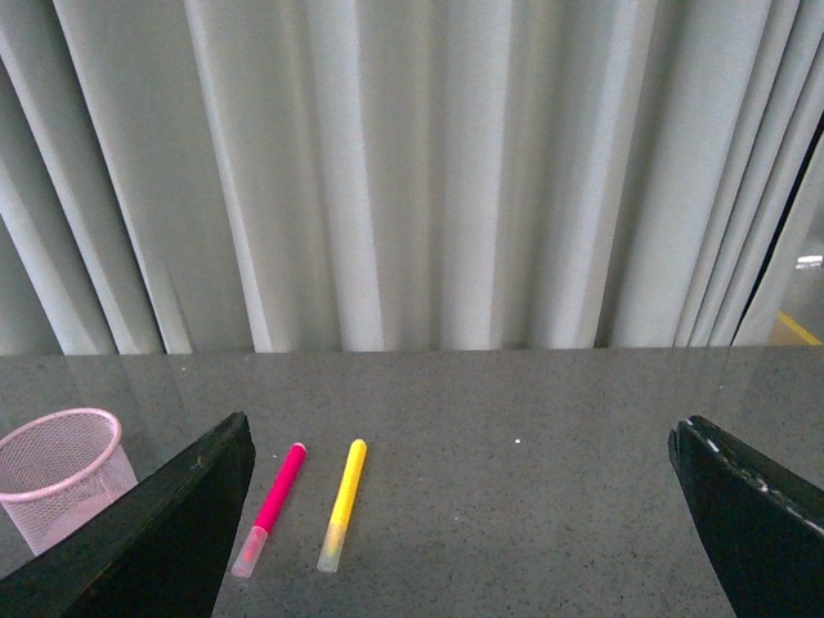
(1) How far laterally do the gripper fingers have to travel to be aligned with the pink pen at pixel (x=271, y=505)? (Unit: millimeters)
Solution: left 128
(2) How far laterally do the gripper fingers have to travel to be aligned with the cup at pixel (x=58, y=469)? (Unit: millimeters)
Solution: left 292
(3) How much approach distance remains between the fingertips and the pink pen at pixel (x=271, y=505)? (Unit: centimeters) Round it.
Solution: 22
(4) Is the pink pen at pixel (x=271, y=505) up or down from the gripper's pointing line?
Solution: down
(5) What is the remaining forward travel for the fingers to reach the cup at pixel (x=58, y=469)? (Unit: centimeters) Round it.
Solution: 21
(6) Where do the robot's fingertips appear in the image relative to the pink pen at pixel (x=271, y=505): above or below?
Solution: above
